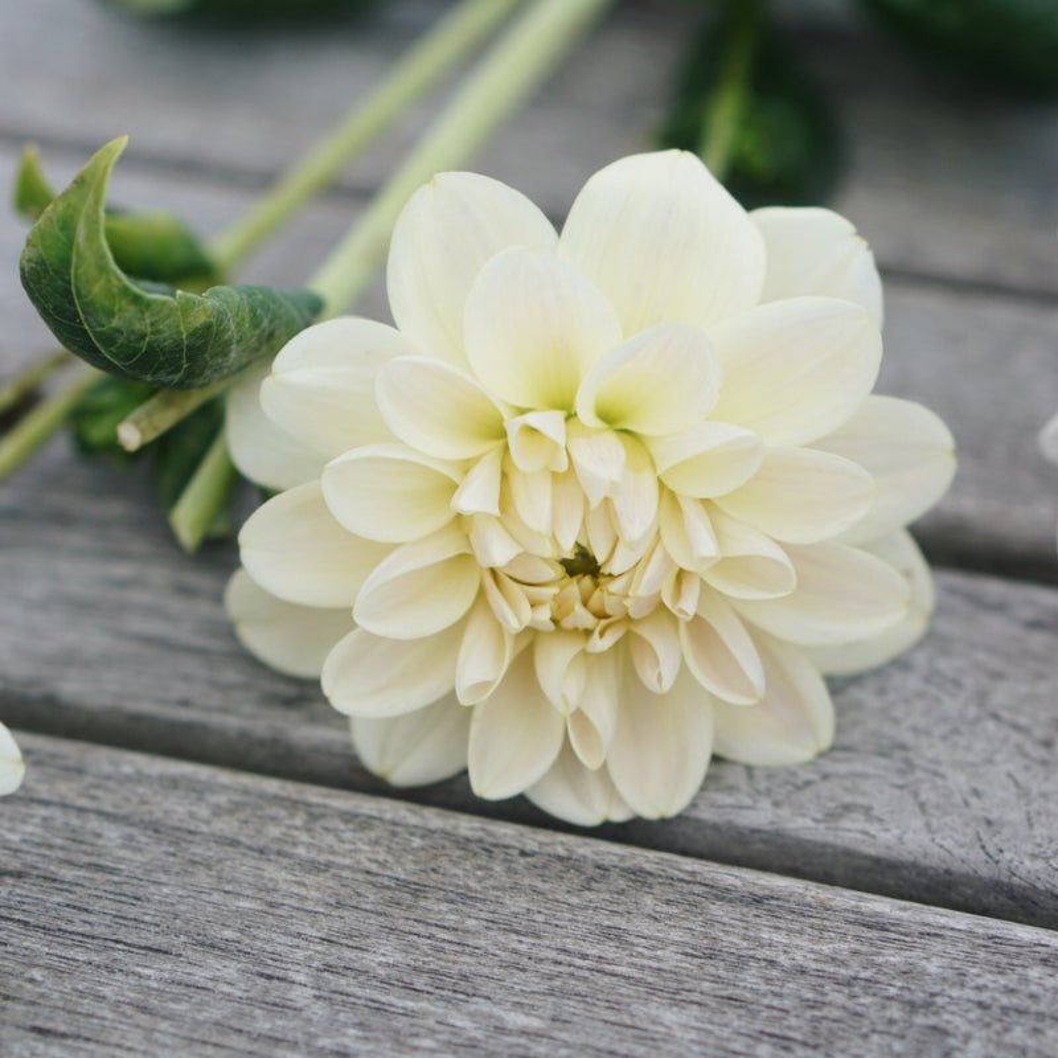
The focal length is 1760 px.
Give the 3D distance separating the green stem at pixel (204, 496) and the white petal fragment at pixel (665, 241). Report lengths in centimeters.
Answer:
8.6cm
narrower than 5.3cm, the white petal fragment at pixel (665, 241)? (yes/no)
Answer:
yes
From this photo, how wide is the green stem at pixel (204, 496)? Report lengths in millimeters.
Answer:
7mm
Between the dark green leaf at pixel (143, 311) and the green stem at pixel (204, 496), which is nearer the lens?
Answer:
the dark green leaf
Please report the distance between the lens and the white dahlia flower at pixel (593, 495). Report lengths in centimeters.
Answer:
23.6cm
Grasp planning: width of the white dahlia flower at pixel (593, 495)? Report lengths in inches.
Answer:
3.9in
